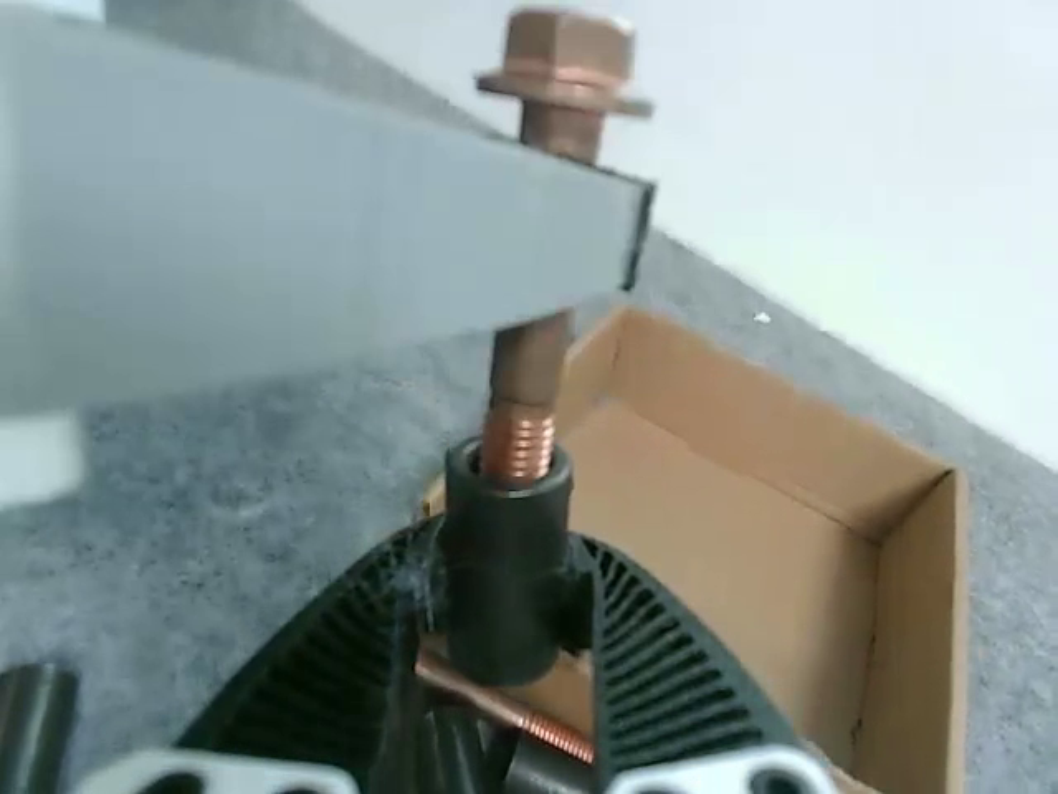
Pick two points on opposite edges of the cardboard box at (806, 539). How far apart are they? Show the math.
True size ≈ 16.7 cm
Edges: (593, 333), (964, 691)
Size in the image = √((964 - 593)² + (691 - 333)²) = 516 px
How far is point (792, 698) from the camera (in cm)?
24.8
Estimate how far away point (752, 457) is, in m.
0.325
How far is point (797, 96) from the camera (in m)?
0.423
